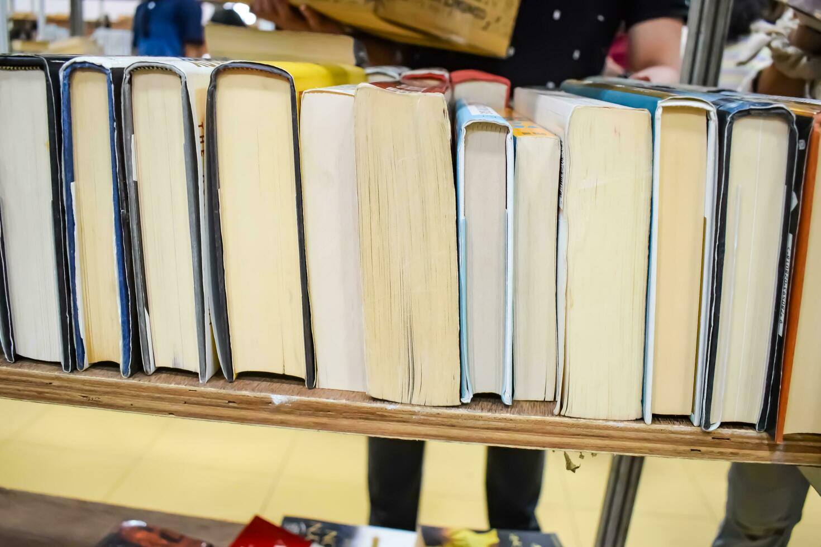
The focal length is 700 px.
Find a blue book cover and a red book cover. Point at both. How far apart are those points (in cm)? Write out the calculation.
Blue book cover: pixel (726, 246), depth ≈ 47.6 cm
Red book cover: pixel (480, 78), depth ≈ 75.4 cm
Gap across the image ≈ 23.7 cm
Depth gap = 75.4 − 47.6 = 27.8 cm
Total distance = √(gap across the image² + depth gap²) = √(23.7² + 27.8²) = 36.5 cm
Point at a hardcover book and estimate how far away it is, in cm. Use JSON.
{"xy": [749, 257], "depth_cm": 47.8}
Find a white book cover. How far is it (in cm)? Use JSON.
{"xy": [461, 129], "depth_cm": 48.0}
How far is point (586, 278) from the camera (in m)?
0.492
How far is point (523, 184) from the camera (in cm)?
49.2
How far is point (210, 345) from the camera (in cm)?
54.0
